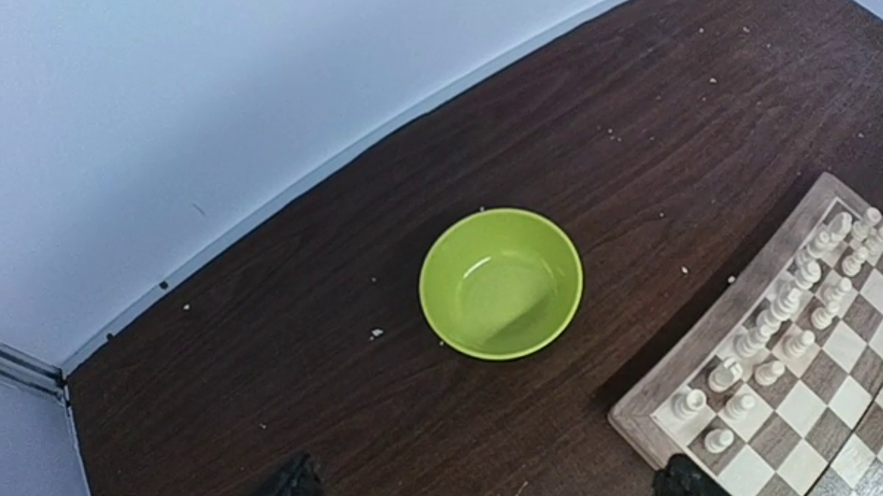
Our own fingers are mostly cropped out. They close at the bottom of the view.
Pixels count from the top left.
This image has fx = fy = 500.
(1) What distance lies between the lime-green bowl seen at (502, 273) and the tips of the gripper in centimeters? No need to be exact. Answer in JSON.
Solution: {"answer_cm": 29}
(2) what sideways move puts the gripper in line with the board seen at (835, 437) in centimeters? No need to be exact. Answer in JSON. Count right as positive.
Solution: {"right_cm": 24}
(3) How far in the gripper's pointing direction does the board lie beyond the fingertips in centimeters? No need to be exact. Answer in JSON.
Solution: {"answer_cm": 12}
